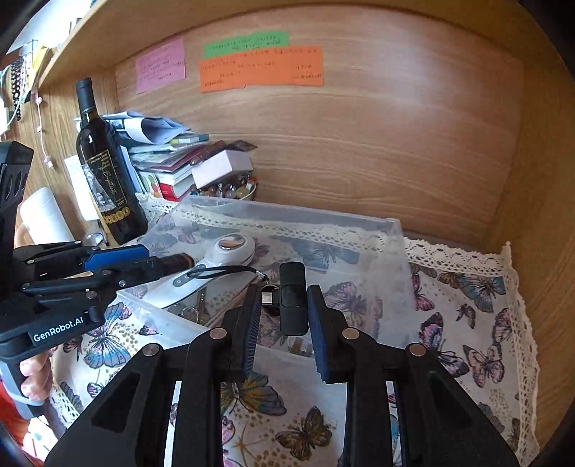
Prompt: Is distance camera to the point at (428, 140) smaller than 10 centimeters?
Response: Nope.

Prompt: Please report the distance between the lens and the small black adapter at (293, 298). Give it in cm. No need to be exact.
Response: About 12 centimeters.

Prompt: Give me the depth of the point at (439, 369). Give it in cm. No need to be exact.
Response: About 5 centimeters.

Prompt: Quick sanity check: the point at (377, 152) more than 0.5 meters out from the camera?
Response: Nope.

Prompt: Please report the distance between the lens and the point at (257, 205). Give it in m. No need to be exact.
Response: About 0.25 meters.

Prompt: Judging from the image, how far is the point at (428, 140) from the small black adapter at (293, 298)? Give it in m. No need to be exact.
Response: About 0.29 meters.

